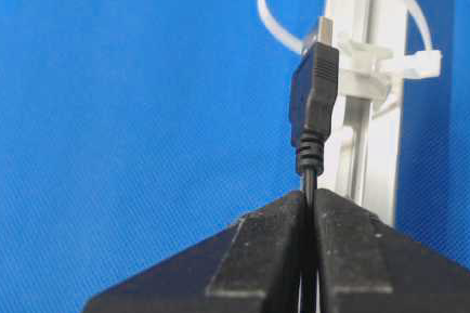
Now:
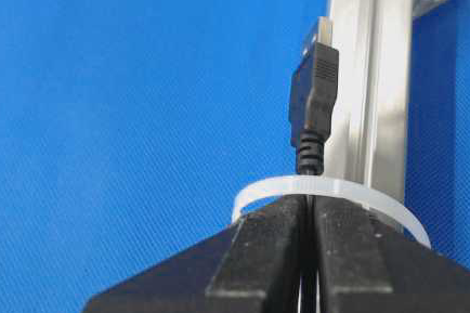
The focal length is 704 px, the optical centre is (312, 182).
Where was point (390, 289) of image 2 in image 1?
on the gripper
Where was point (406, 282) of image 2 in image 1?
on the gripper
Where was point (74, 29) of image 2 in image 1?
out of view
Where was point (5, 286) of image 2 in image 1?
[56, 98]
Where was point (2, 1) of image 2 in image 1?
out of view
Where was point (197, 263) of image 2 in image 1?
on the gripper
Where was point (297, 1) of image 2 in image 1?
out of view
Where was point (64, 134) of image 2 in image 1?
out of view
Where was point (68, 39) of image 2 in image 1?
out of view
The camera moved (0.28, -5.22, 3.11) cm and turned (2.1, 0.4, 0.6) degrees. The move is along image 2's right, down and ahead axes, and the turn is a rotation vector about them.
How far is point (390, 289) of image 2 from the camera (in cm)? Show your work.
In image 1: it moves with the camera, so can't triangulate
Estimated depth ≈ 9.5 cm
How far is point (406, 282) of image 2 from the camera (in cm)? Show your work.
In image 1: it moves with the camera, so can't triangulate
Estimated depth ≈ 9.7 cm
